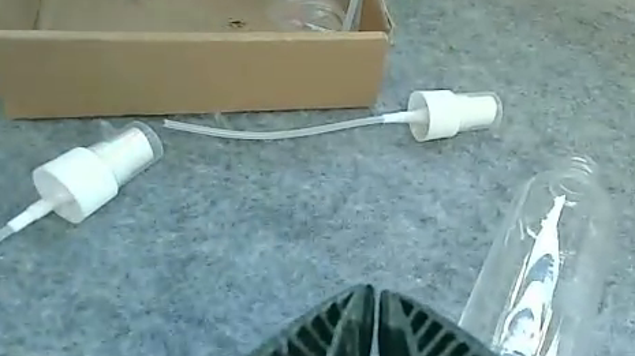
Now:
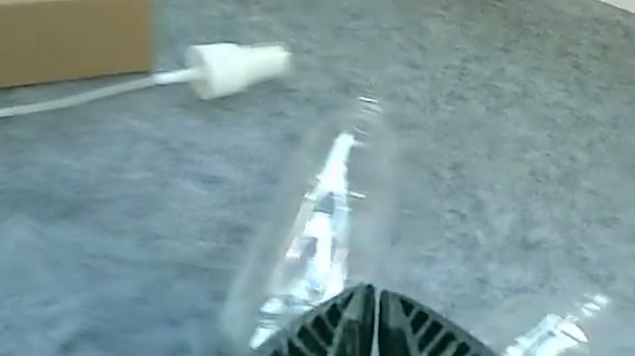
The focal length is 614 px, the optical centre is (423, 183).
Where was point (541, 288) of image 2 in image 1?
out of view
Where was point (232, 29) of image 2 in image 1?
[445, 76]
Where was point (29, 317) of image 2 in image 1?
[271, 327]
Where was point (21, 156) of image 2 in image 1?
[268, 177]
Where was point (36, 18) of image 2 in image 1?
[298, 57]
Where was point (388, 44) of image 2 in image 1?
[590, 102]
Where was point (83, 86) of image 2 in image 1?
[320, 119]
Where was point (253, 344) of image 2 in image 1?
out of view
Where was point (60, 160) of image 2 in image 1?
[300, 185]
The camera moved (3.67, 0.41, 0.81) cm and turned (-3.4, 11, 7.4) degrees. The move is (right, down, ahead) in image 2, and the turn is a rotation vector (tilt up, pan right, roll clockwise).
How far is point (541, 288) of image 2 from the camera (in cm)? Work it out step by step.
In image 1: out of view, so can't triangulate
Depth: about 24.8 cm
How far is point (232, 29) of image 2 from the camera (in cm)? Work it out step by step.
In image 1: (445, 76)
Lens distortion: small
Corrected for the turn = (445, 76) rotated by (3.4, -11, -7.4) degrees = (309, 42)
Shift in x = 309 - 232 = 77 px
Pixels from centre = 309 - 423 = -114 px
Depth = (focal length * move right - pixels from centre * move ahead) / shift = (614 * 3.67 - (-114) * 0.81) / 77 = (2253.38 - (-92.34)) / 77 = 2345.72 / 77 = 30.5 cm
